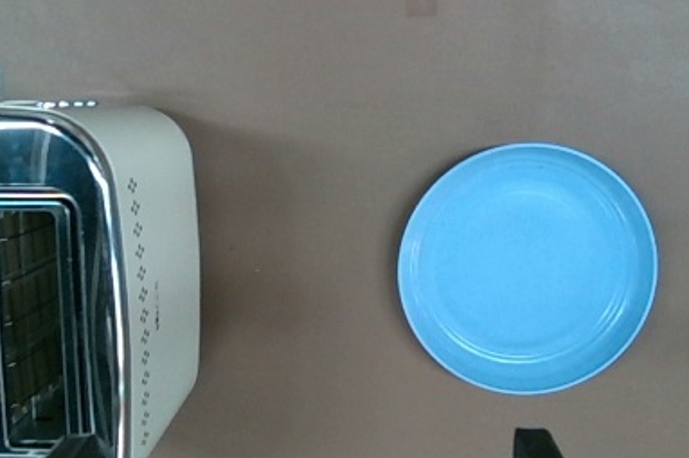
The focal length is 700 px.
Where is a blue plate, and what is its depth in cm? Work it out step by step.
Position in the image: (527, 255)
Endpoints: (398, 269), (657, 269)
Apparent span = 657 - 398 = 259 px
Physical span ≈ 20.0 cm
Depth = focal length × physical span / apparent span = 700 × 20.0 / 259 = 54.1 cm
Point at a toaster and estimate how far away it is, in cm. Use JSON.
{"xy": [24, 230], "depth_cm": 39.7}
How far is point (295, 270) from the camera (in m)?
0.56
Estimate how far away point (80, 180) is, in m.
0.37
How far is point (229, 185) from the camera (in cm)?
55.6
